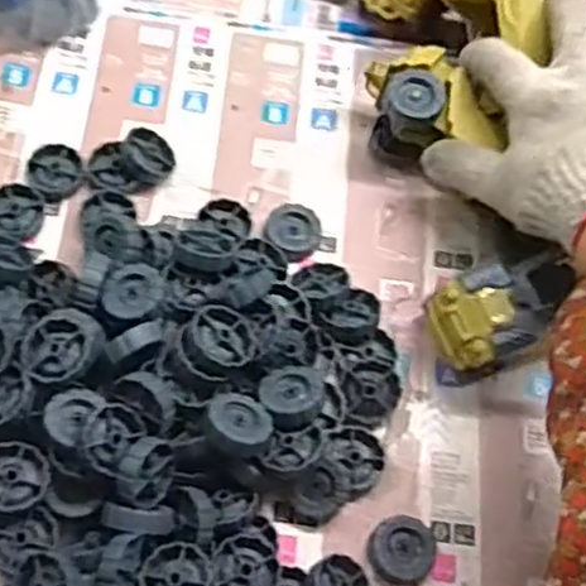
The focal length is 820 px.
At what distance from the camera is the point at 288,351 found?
1.644 feet

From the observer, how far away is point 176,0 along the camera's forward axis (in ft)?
2.169

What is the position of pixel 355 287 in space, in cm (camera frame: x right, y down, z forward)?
(4.1, -0.2, 56.4)

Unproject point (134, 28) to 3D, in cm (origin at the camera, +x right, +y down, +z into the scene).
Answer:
(-12.2, -19.9, 64.3)

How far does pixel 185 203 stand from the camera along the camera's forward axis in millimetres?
576

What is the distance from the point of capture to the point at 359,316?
537 millimetres

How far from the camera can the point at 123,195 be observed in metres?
0.566

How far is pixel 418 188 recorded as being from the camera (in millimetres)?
608

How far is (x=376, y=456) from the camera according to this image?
0.504 m

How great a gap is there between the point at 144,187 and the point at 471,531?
0.312 m

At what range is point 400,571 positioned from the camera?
47.4cm

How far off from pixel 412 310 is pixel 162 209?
183 millimetres

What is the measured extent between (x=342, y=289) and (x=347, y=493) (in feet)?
0.429

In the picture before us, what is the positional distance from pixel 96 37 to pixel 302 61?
15.6 cm

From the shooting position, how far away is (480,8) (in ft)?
1.958

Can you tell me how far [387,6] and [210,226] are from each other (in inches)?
8.77

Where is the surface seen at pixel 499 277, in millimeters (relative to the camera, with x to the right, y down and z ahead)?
(121, -7, 507)
